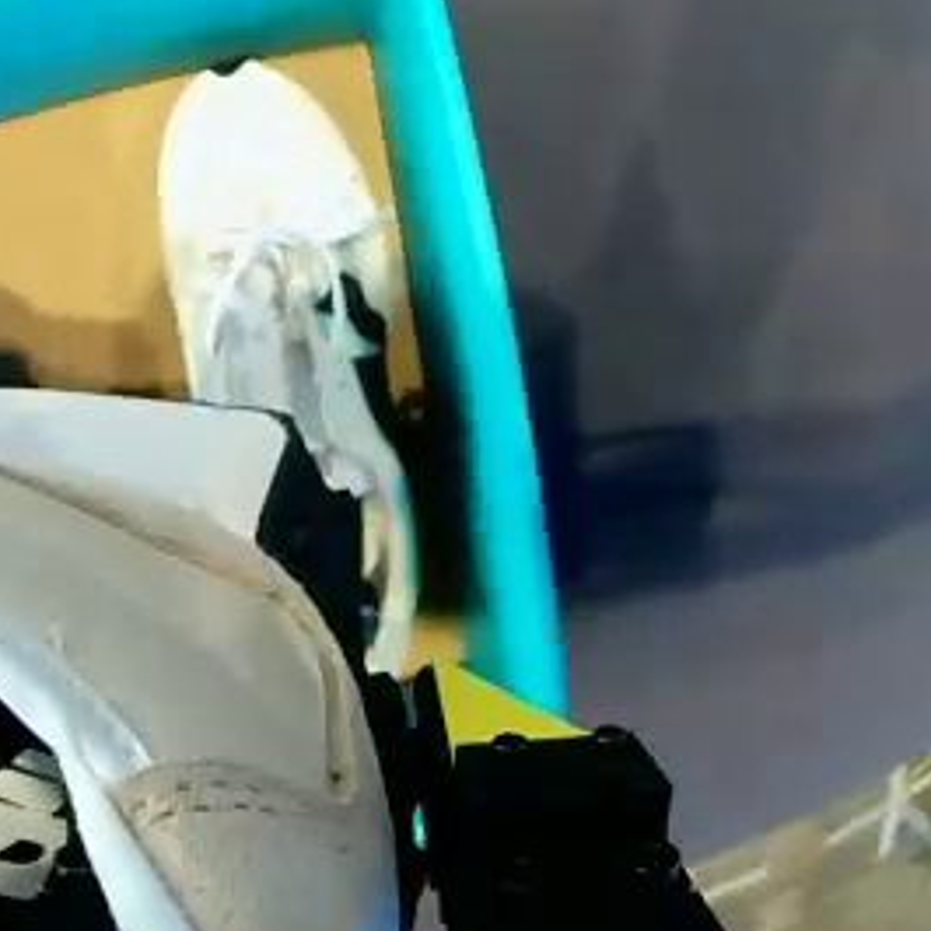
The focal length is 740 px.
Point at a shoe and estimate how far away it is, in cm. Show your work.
Position in the image: (278, 232)
Edge pixels: (189, 385), (380, 361)
Size in the image = sqrt((380 - 189)^2 + (385 - 361)^2) = 193 px
Physical size: about 8.1 cm
Depth = focal length * physical size / size in the image = 740 * 8.1 / 193 = 31.1 cm
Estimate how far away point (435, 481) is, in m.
0.390
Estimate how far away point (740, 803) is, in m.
0.431
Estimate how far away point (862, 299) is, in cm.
41.2
